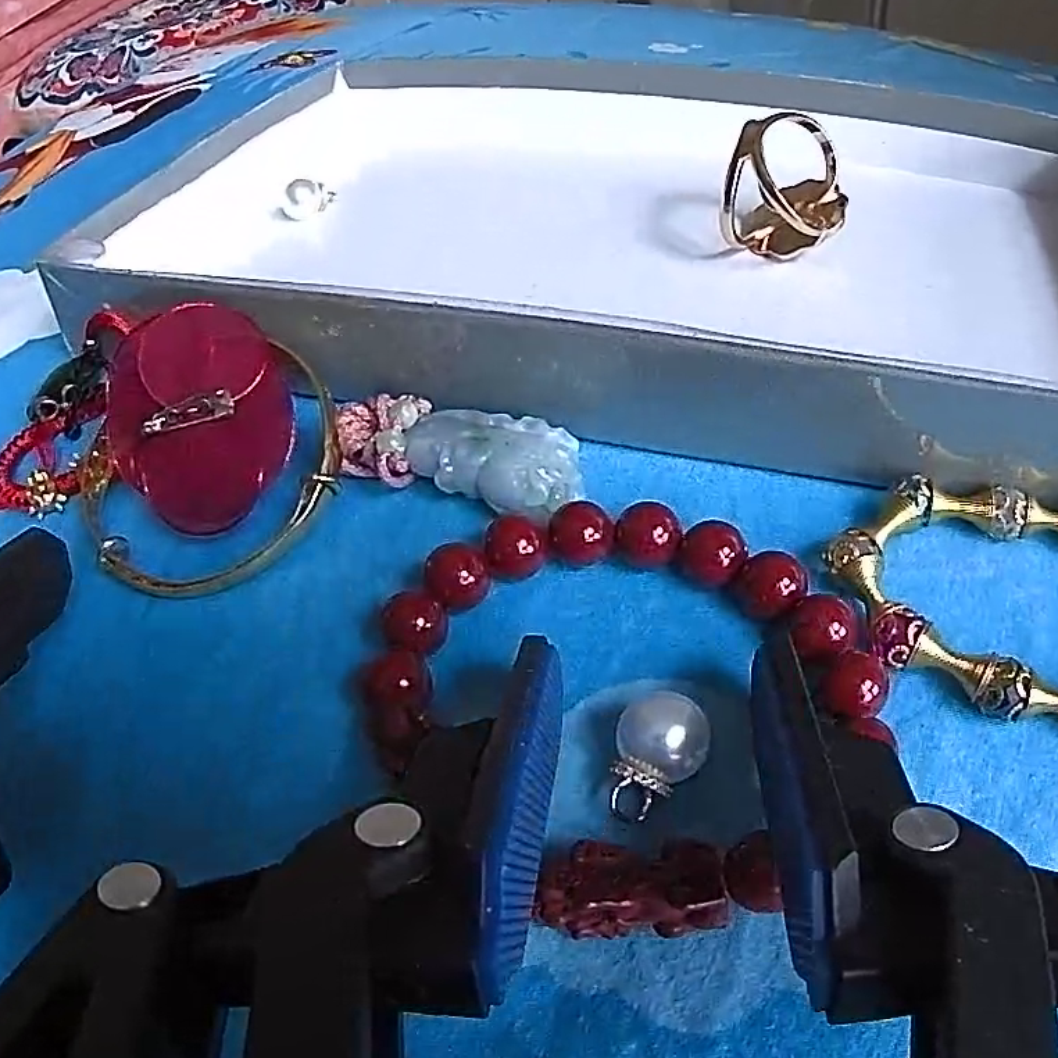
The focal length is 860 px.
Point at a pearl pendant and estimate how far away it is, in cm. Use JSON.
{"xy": [660, 733], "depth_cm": 11.7}
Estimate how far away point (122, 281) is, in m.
0.18
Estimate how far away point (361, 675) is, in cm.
13.5
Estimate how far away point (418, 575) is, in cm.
15.2
